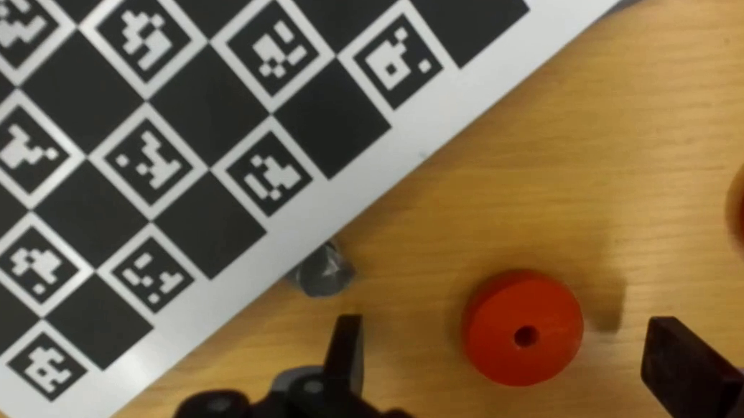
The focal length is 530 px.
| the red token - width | 37 mm |
